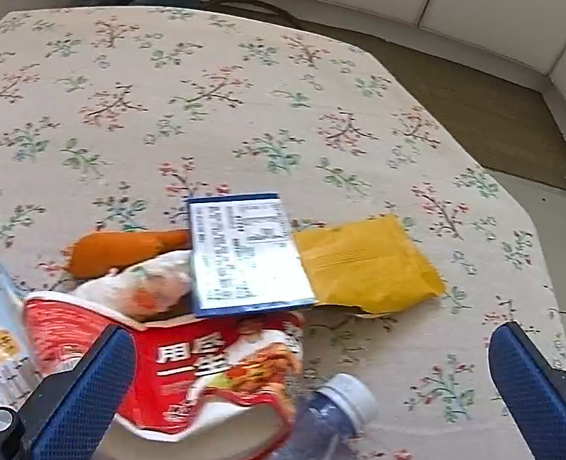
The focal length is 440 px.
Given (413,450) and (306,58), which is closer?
(413,450)

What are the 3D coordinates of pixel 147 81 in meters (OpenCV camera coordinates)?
(-0.114, -0.122, 0.340)

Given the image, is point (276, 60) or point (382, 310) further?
point (276, 60)

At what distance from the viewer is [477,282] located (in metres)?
0.296

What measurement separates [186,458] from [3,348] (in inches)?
4.68

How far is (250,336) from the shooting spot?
19.2 cm

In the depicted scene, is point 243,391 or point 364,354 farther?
point 364,354

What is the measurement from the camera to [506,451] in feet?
0.730

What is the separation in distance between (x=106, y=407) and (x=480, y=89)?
3.472ft

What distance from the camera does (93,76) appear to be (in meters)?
0.335

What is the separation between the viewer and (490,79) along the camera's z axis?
976 mm

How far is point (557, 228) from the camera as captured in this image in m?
0.716

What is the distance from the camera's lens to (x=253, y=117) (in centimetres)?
34.2

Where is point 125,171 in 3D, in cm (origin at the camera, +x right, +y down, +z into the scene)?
(-11.1, -4.0, 29.2)

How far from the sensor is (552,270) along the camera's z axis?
0.653m

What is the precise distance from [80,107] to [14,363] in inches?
8.24

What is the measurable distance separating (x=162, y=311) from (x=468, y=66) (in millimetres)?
1028

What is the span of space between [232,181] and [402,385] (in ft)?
0.580

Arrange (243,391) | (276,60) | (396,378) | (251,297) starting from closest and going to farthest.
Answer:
(243,391) → (251,297) → (396,378) → (276,60)

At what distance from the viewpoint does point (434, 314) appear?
27.4 cm

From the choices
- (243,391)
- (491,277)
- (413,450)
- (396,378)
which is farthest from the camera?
(491,277)

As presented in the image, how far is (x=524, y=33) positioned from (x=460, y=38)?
163 mm

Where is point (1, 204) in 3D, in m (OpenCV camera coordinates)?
(-0.196, -0.015, 0.259)
